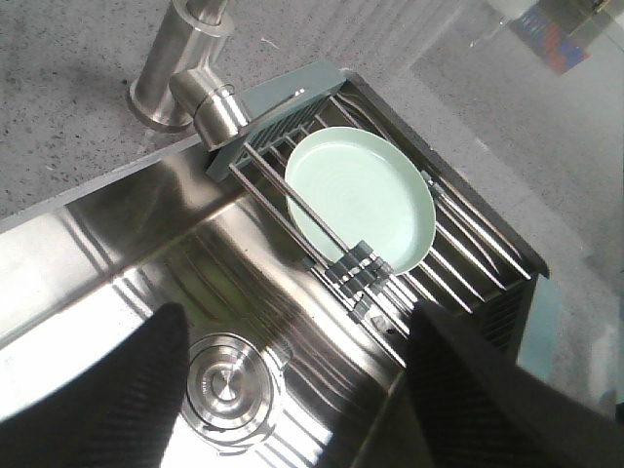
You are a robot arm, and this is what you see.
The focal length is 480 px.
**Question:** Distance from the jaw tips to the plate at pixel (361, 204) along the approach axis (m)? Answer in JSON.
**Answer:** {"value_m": 0.410}

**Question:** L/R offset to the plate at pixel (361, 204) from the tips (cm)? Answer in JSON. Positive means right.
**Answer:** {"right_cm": 7.4}

